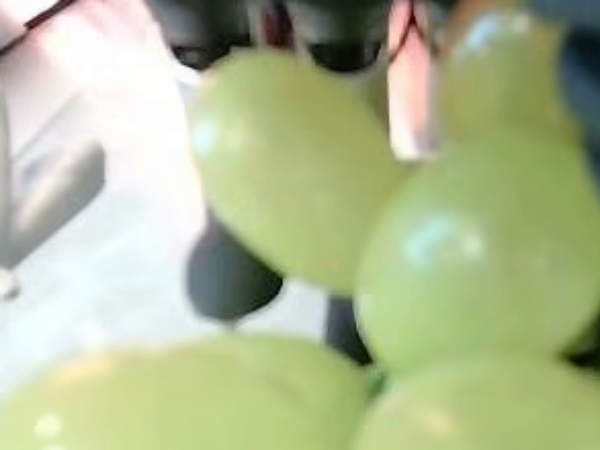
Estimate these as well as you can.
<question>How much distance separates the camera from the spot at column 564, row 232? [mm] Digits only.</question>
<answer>65</answer>
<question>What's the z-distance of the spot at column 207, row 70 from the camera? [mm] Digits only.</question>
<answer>105</answer>
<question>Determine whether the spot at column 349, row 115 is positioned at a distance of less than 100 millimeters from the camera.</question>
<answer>Yes.</answer>
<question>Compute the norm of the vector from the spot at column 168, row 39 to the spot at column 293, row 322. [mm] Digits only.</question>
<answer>139</answer>
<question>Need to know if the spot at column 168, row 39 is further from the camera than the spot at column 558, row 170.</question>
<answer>Yes.</answer>
